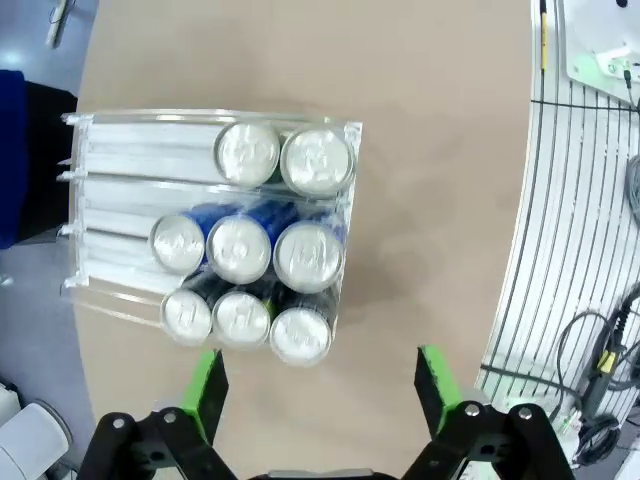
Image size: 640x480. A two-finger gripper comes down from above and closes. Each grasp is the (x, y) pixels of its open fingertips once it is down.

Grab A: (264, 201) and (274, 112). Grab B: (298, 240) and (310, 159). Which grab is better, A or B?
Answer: A

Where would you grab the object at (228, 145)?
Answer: [[283, 200], [292, 118]]

